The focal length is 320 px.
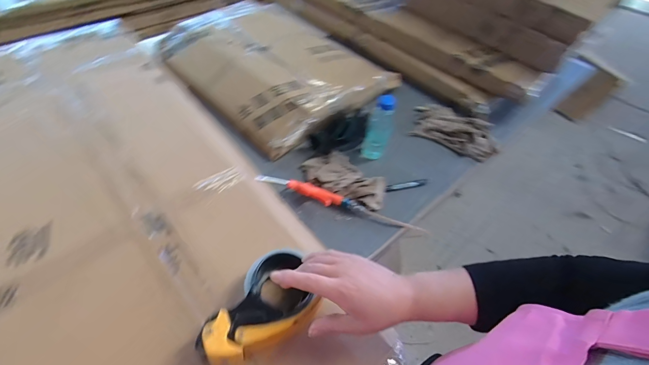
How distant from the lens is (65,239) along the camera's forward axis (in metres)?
0.483

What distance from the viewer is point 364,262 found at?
389mm

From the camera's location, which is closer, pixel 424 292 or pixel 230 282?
pixel 424 292

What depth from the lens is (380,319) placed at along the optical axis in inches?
13.52

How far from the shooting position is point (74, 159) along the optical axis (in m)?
0.584

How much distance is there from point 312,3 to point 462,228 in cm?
129.9

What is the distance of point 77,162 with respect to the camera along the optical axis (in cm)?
57.9

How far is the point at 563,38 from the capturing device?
1109 mm

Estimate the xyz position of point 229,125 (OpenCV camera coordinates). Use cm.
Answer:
(-27.9, -16.7, 94.2)

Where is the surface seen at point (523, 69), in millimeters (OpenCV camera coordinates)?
(718, -406, 1157)

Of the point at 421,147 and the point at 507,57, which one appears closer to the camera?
the point at 421,147

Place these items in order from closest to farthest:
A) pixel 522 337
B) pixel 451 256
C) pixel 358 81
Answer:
pixel 522 337 < pixel 358 81 < pixel 451 256

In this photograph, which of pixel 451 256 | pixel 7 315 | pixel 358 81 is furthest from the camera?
pixel 451 256

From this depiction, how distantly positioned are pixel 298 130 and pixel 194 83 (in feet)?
1.547

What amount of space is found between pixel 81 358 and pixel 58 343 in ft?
0.112

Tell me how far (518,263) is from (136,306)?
0.512 m

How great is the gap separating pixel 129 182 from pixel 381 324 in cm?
47.3

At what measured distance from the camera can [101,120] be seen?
0.653 meters

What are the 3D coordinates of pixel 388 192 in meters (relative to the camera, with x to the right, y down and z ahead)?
(0.174, 0.027, 0.871)

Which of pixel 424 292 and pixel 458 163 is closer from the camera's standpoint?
pixel 424 292

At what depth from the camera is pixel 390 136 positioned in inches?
36.47

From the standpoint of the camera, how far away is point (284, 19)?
1403mm

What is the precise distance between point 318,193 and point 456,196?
1183mm
